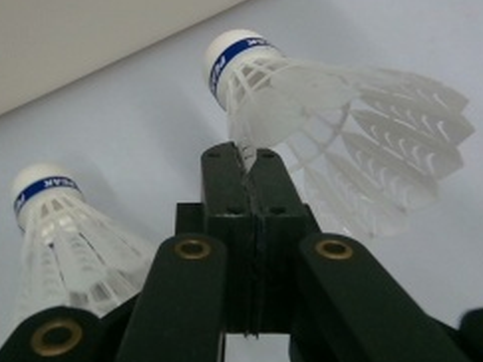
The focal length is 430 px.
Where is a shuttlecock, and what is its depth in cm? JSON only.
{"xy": [366, 128], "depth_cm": 11.9}
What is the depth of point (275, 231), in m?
0.078
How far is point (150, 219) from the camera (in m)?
0.183
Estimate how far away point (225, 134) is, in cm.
20.4
